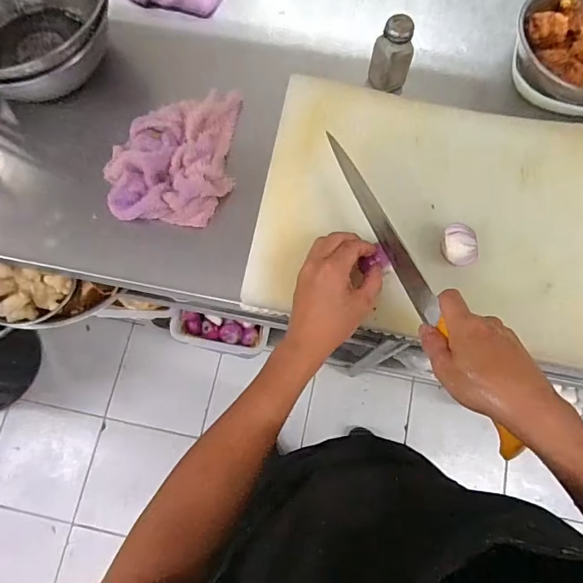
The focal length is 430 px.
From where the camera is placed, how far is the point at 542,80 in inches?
21.13

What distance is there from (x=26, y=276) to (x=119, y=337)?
2.218 ft

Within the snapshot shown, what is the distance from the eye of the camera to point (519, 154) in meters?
0.534

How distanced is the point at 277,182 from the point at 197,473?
32.6cm

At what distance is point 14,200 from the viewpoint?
565mm

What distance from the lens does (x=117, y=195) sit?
0.533 metres

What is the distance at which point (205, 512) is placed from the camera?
329 millimetres

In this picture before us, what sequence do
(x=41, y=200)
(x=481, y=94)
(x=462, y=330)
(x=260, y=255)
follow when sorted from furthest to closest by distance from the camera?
(x=481, y=94), (x=41, y=200), (x=260, y=255), (x=462, y=330)

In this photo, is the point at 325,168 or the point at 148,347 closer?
the point at 325,168

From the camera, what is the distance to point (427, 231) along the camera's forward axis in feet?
1.701

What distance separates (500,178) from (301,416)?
95.8 cm

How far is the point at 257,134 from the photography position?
1.884ft

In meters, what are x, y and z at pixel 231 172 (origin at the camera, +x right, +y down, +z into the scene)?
(-0.077, -0.151, 0.559)

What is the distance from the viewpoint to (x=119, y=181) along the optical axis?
1.744ft

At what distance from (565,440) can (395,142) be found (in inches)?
14.84

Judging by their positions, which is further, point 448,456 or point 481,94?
point 448,456

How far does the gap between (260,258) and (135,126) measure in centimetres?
25.0

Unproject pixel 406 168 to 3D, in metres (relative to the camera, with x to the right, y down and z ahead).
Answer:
(0.141, -0.149, 0.536)

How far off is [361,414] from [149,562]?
109.2 cm

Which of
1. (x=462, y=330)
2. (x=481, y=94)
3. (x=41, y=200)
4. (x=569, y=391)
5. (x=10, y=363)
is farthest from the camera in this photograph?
(x=10, y=363)

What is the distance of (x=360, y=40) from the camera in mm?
594

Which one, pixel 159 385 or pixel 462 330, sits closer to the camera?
pixel 462 330

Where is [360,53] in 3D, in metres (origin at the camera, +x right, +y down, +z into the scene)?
(0.092, -0.319, 0.591)
